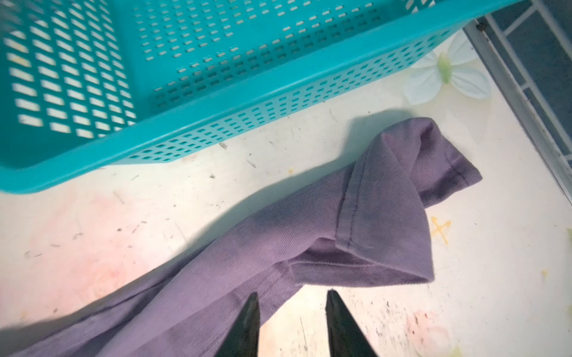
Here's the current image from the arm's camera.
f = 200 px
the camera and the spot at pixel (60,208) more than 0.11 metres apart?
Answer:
Yep.
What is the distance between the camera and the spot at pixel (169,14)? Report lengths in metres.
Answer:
0.226
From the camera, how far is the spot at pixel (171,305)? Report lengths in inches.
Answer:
6.9
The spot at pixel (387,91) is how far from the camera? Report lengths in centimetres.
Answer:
20.8
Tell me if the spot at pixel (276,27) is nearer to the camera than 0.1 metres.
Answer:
Nope.
